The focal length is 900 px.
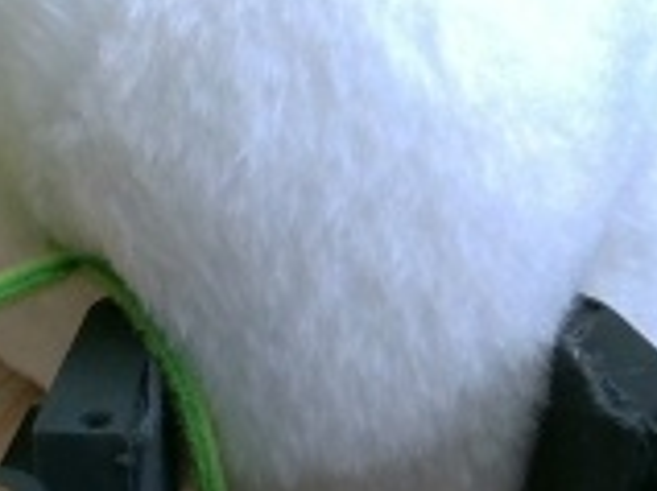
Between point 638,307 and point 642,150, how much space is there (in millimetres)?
18

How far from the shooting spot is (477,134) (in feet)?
0.301

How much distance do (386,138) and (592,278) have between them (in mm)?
36

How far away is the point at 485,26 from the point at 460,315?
1.13 inches

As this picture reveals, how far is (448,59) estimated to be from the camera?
90 mm

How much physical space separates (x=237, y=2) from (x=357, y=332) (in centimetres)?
3.5

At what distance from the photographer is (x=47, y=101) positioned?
3.56 inches

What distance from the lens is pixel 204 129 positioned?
0.088 m

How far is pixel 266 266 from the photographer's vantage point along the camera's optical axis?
91mm

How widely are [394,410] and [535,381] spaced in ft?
0.053

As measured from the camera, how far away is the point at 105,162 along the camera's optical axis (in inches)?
3.56

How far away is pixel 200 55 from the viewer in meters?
0.087

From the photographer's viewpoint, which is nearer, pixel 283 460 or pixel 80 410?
pixel 80 410

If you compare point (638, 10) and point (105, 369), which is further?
point (638, 10)

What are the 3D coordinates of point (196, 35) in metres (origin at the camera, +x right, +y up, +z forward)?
(-0.013, 0.020, 0.087)

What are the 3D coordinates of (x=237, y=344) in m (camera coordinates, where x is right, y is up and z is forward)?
(-0.010, -0.011, 0.093)

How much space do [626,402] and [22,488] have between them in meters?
0.051

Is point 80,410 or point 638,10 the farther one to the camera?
point 638,10

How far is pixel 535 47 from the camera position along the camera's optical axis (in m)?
0.094

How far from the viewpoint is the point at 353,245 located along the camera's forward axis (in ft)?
0.299

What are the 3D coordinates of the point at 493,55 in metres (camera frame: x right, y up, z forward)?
(0.016, 0.018, 0.092)
